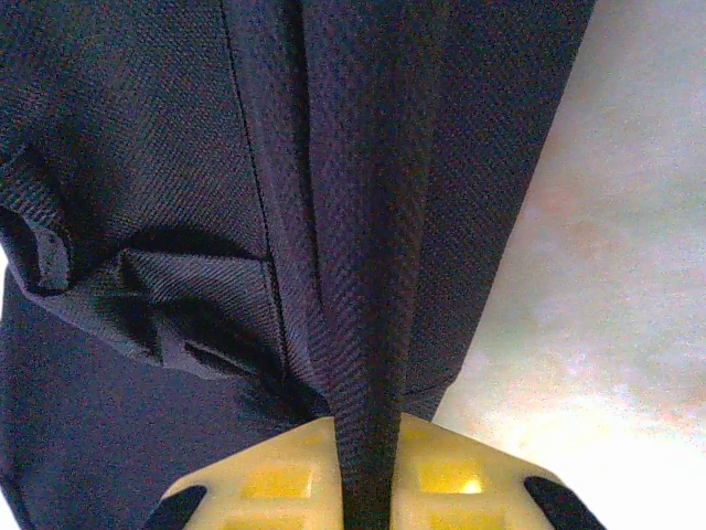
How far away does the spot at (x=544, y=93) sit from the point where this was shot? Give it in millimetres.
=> 91 millimetres
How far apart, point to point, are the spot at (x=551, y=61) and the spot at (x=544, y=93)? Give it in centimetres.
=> 0.6 centimetres
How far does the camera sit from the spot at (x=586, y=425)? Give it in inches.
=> 3.9 inches
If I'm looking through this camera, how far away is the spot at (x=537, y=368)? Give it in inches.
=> 4.1 inches
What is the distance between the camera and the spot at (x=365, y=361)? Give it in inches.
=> 2.6 inches
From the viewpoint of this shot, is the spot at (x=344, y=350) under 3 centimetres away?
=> no
